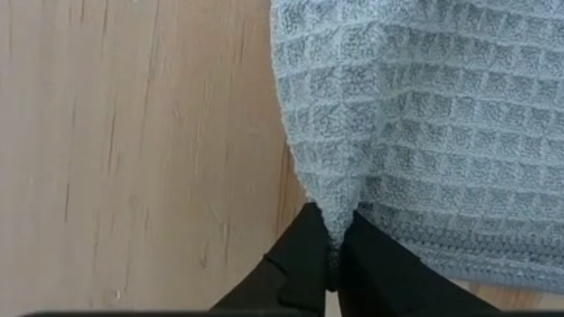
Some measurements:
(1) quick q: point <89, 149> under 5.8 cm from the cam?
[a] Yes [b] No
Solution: b
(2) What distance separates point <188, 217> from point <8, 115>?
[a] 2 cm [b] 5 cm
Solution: b
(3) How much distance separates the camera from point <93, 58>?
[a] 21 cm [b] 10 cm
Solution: b
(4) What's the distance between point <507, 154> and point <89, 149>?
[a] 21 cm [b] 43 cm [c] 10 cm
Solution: c
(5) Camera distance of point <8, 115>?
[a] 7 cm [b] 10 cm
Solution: b
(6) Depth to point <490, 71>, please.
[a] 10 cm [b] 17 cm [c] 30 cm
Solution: a
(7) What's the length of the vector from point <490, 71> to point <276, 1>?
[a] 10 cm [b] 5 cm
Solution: b
